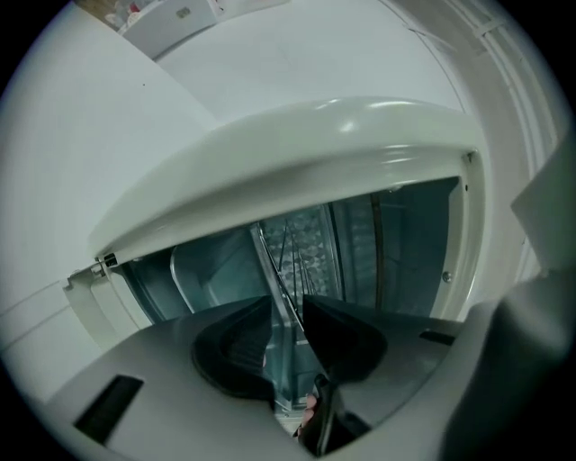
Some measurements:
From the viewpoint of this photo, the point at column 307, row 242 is 30.0 centimeters away.
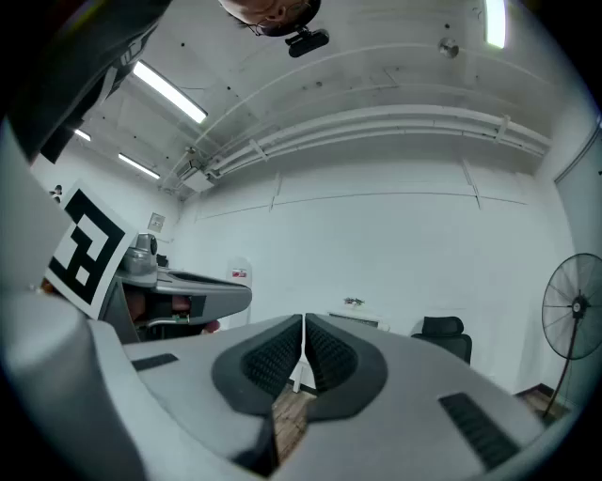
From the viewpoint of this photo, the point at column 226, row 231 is 242.6 centimeters away.
